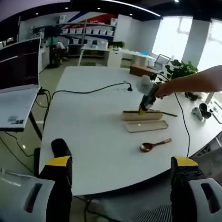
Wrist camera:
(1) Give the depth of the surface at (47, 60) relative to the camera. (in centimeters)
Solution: ~348.6 cm
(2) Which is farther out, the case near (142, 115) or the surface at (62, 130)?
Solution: the case near (142, 115)
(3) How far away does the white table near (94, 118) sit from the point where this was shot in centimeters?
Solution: ~49.7 cm
